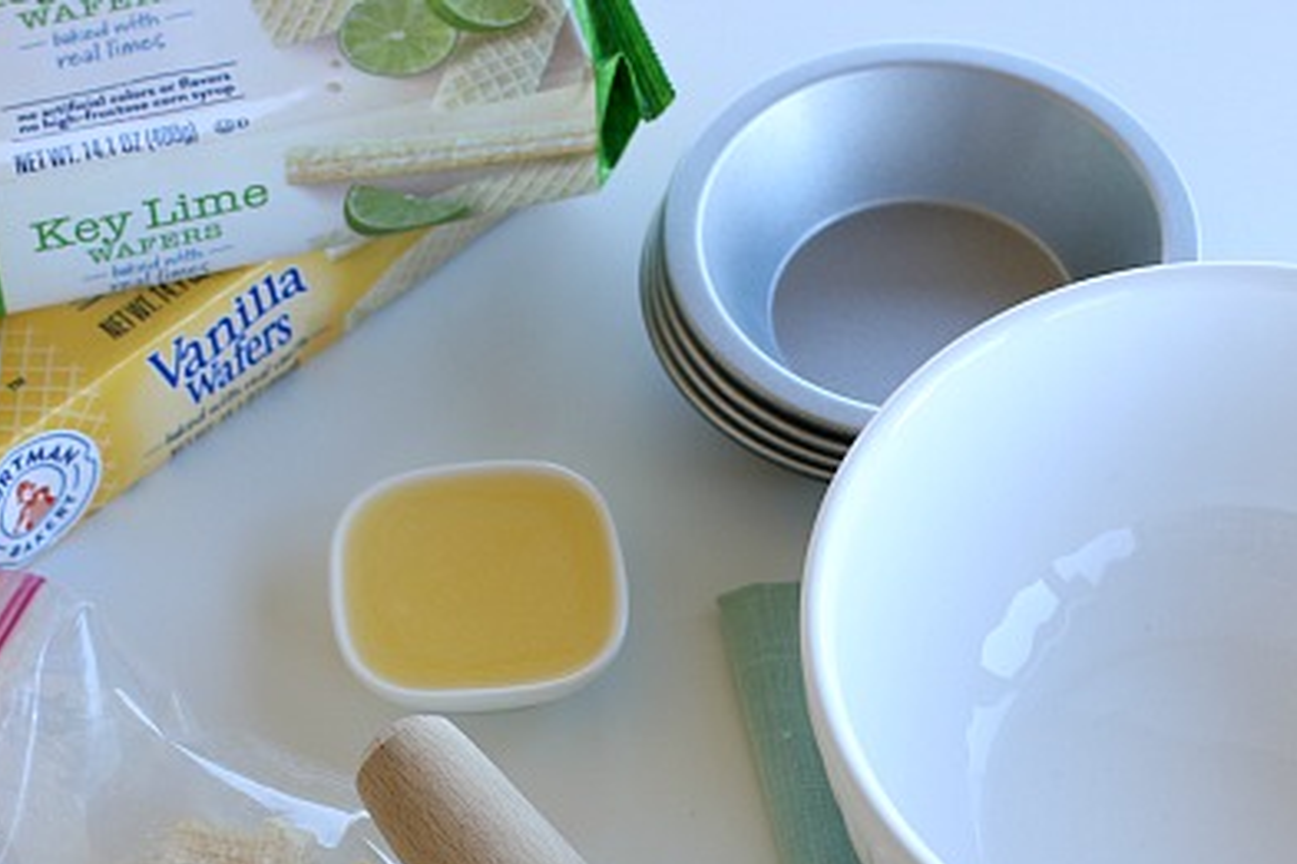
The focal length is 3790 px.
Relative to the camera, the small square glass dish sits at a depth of 859 millimetres.
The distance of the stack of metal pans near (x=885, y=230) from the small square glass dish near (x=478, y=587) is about 143 millimetres.
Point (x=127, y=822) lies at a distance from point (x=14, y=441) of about 95 millimetres.
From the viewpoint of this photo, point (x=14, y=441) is 844 millimetres away.
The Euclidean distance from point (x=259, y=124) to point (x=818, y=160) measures 145 millimetres.
